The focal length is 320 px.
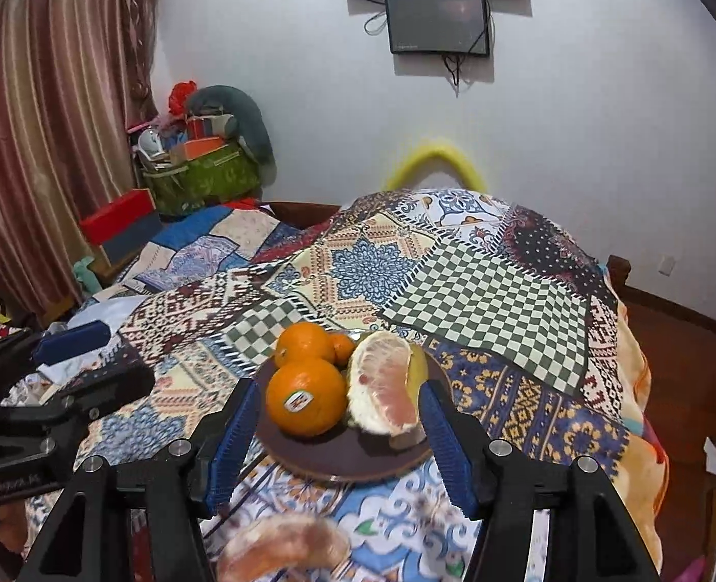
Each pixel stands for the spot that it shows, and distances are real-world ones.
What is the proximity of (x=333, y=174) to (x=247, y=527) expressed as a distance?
5.125 feet

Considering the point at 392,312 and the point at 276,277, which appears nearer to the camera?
the point at 392,312

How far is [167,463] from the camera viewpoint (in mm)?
60

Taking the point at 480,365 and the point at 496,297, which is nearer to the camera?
the point at 480,365

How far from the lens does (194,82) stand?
1.43m

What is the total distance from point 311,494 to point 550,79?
142.1 centimetres

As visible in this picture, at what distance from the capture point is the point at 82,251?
1.26m

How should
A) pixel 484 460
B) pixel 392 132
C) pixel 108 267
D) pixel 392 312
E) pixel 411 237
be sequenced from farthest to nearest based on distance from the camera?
pixel 392 132 > pixel 108 267 > pixel 411 237 > pixel 392 312 > pixel 484 460

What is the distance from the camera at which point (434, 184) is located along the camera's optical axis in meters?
1.35

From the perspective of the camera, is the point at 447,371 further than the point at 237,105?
No

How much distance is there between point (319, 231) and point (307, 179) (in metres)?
1.10

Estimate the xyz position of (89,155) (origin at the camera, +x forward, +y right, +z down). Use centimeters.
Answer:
(113.3, -143.6, -77.8)

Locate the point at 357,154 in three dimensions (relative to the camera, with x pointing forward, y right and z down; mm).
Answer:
(1419, 6, -656)

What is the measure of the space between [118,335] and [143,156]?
158.1 cm

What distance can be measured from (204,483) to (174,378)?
0.29 m

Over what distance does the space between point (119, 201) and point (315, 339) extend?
1.09 m

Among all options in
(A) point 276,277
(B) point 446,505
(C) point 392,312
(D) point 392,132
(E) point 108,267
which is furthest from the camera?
(D) point 392,132

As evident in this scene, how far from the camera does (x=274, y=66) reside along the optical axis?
4.110 ft

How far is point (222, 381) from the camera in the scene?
30.3 cm

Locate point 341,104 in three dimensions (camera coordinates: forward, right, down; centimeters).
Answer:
(128.5, -6.1, -86.6)

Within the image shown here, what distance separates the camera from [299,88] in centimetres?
129.4

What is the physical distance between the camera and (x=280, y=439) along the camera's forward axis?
241 millimetres

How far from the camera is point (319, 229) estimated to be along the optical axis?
65.0 centimetres
